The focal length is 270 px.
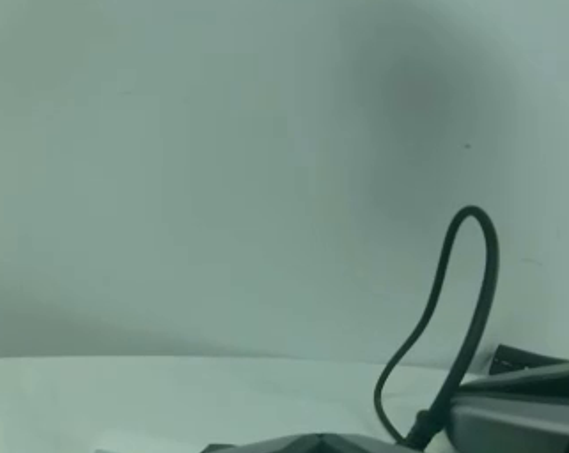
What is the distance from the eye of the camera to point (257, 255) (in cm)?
22.6

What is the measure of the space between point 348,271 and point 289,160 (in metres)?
0.108

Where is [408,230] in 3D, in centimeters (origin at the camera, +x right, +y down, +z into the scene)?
(11.2, 0.0, 23.2)

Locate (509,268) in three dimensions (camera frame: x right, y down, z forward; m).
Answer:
(0.250, 0.032, 0.239)

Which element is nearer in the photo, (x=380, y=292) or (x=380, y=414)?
(x=380, y=414)

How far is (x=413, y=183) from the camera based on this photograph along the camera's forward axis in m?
0.225

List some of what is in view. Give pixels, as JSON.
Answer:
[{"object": "cord", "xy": [463, 342]}]

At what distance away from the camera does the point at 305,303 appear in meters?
0.238

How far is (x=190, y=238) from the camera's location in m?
0.218

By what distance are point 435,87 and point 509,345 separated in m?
0.308

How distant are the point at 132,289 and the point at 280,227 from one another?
14.2cm

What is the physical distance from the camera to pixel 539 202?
23.3cm

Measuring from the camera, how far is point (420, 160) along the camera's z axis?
0.222 m

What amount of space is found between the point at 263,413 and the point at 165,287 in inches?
5.42

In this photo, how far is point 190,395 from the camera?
19.6 centimetres

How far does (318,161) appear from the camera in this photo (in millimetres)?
218
